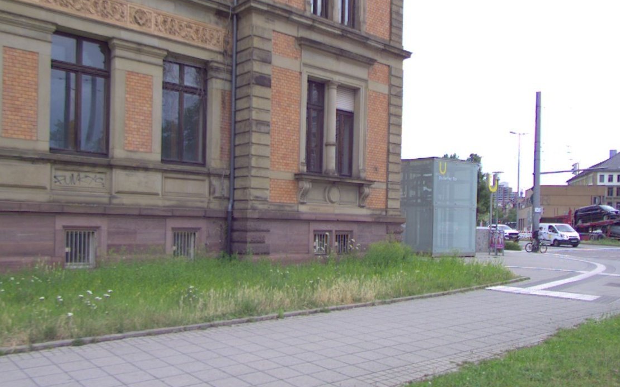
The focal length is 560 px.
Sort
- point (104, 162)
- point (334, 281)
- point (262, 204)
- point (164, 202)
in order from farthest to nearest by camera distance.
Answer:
point (262, 204)
point (164, 202)
point (104, 162)
point (334, 281)

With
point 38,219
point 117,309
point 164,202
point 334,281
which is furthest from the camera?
point 164,202

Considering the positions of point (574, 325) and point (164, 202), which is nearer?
point (574, 325)

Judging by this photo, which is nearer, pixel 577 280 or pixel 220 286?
pixel 220 286

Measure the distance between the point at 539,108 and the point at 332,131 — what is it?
28.7m

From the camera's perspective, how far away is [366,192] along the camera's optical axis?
16.6m

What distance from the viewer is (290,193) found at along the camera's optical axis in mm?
14889

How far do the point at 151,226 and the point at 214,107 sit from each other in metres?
3.41

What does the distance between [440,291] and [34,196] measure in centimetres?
833

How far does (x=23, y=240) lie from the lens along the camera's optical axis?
10900mm

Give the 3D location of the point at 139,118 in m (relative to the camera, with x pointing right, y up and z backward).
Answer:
(-3.99, 1.68, -12.82)

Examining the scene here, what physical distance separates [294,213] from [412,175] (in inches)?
462

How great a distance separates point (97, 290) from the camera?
826cm

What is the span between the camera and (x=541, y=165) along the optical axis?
1567 inches

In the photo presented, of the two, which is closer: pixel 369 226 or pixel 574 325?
pixel 574 325

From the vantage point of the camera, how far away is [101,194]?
12.1m

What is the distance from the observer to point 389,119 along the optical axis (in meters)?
17.6

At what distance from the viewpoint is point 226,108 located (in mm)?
14470

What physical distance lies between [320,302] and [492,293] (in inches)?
161

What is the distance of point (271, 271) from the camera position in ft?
37.4

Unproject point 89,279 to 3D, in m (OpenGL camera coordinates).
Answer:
(-3.58, -1.34, -8.74)

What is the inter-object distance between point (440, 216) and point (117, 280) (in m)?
17.7

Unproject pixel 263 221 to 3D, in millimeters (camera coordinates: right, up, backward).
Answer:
(-1199, -691, -14056)
